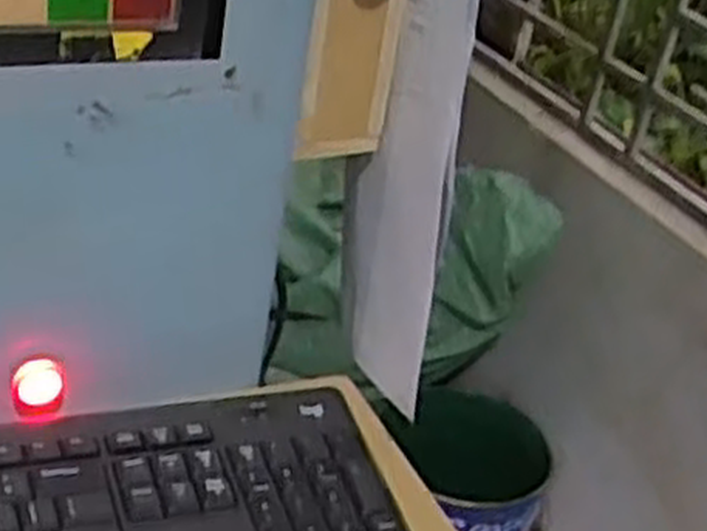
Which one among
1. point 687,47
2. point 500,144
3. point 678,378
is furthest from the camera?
point 687,47

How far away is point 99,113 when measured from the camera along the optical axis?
54.5 cm

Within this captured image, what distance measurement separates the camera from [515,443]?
1832 millimetres

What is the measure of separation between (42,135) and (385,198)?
21.7 cm

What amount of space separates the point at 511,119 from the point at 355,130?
1.239 meters

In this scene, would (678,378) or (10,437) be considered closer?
(10,437)

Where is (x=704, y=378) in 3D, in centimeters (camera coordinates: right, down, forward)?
(47.8, 15.7, 159.6)

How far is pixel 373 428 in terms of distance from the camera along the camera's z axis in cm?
64.4

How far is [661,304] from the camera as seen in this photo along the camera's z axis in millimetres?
1645

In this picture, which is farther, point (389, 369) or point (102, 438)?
point (389, 369)

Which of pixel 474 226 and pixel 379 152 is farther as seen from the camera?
pixel 474 226

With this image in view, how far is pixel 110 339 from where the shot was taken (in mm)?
616

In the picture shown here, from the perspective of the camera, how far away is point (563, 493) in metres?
1.884

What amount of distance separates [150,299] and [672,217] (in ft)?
3.778

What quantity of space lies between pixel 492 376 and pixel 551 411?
0.711ft

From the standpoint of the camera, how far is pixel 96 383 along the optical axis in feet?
2.042

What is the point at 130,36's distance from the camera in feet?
1.748

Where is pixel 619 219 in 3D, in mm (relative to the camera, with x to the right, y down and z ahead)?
(380, -65, 1680)

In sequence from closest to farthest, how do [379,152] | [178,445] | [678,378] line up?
[178,445]
[379,152]
[678,378]

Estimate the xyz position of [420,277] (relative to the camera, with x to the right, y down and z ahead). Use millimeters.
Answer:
(37, 7, 645)

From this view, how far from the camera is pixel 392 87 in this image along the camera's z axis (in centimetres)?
64.2

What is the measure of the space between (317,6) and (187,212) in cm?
12.6

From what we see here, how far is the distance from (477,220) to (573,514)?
1.707 ft
